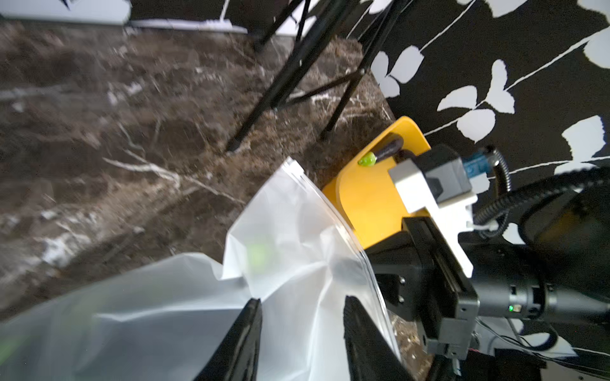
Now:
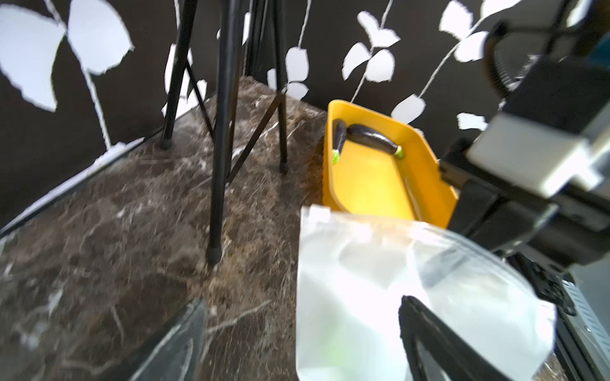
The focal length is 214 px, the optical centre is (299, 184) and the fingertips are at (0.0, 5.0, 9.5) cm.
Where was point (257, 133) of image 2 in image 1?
[319, 89]
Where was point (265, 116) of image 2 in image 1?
[336, 80]
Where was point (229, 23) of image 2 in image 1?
out of view
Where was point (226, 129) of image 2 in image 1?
[292, 65]
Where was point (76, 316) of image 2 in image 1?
[139, 107]
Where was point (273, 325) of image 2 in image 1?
[234, 216]
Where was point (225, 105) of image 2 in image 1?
[302, 47]
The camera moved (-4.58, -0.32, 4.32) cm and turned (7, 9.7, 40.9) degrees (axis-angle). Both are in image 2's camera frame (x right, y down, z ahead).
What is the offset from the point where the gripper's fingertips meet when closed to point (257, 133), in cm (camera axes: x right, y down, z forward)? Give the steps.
In image 1: (319, 89)
Lens distortion: small, but non-square pixels can throw off triangulation
Estimated depth ~ 30.1 cm
Right of the camera ~ -6.0 cm
Down from the camera ~ -6.7 cm
Offset = (right, down, depth) - fingertips = (-6.0, -6.7, 30.1) - (0.0, 5.0, 9.5) = (-6.0, -11.7, 20.6) cm
Between the fingers? no
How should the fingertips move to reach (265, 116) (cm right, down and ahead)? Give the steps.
In image 1: (336, 80)
Lens distortion: small, but non-square pixels can throw off triangulation
Estimated depth ~ 29.0 cm
Right of the camera ~ -4.6 cm
Down from the camera ~ -8.7 cm
Offset = (right, down, depth) - fingertips = (-4.6, -8.7, 29.0) - (0.0, 5.0, 9.5) = (-4.6, -13.7, 19.5) cm
Between the fingers? no
